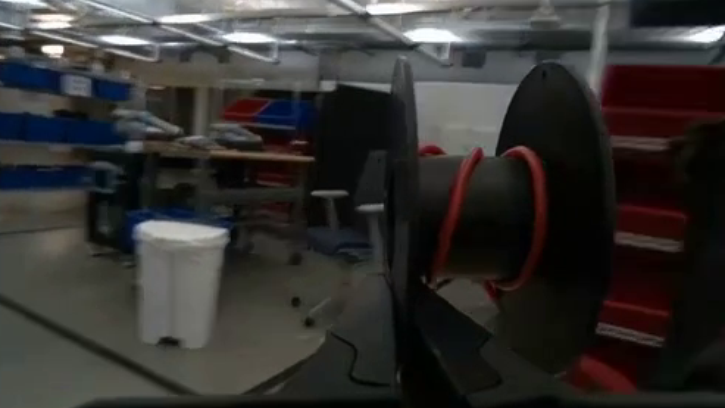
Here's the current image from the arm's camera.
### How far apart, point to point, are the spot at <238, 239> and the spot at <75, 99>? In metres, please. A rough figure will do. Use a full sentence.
Taking depth into account, the spot at <238, 239> and the spot at <75, 99> are 2.6 meters apart.

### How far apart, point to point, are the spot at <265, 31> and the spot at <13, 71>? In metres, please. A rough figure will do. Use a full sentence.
Taking depth into account, the spot at <265, 31> and the spot at <13, 71> are 2.6 meters apart.

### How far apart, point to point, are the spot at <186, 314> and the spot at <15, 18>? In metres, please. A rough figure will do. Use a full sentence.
Taking depth into account, the spot at <186, 314> and the spot at <15, 18> are 4.9 meters apart.

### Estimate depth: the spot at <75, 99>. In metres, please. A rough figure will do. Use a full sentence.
The distance between the camera and the spot at <75, 99> comes out to 5.0 meters.

